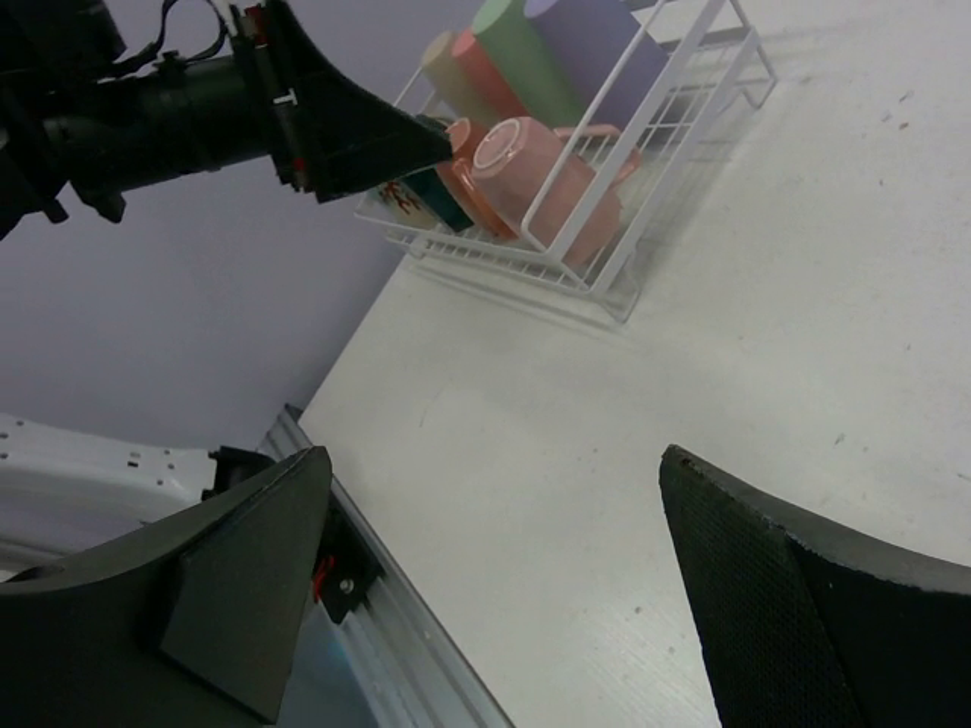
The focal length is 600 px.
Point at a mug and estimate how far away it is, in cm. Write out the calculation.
Position in the image: (466, 132)
Edge pixels: (453, 123), (483, 228)
Span in pixels = √((483 - 453)² + (228 - 123)²) = 109 px
True span ≈ 9.9 cm
Depth = focal length · true span / span in pixels = 600 · 9.9 / 109 = 54.5 cm
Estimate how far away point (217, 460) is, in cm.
54.8
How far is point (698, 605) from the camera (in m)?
0.120
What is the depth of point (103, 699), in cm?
6.6
